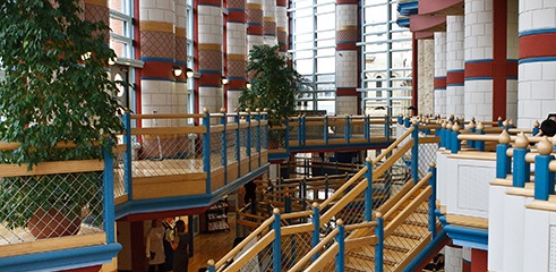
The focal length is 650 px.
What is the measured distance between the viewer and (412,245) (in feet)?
29.8

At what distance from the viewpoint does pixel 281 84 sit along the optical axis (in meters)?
20.1

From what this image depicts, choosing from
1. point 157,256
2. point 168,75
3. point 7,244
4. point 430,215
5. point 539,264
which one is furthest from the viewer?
point 168,75

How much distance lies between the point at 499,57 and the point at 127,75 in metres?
8.27

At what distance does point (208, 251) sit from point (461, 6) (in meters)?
9.32

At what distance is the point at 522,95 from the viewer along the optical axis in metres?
8.97

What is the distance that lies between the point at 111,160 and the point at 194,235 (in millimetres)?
12701

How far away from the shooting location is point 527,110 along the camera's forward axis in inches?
349

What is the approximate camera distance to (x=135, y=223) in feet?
52.3

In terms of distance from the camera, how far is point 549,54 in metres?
8.52

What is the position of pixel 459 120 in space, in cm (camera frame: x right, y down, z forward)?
(211, -18, 744)

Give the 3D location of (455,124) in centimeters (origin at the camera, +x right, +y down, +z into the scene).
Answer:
(192, -13, 688)

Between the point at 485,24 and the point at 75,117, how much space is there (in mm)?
9684

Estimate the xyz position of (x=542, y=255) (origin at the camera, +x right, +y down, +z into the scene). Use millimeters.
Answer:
(1487, 670, 3514)

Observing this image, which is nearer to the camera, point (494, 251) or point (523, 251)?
point (523, 251)

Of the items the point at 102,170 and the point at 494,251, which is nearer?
the point at 494,251

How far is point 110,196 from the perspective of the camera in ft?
22.4

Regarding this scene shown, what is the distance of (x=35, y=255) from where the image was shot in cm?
644

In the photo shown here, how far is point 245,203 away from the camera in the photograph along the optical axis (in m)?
22.3

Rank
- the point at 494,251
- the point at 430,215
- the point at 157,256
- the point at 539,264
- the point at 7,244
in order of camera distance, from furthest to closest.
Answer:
the point at 157,256 > the point at 430,215 > the point at 7,244 > the point at 494,251 > the point at 539,264

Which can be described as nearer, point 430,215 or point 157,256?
point 430,215

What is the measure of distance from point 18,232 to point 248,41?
21.5 m

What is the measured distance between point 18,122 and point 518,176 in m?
4.82
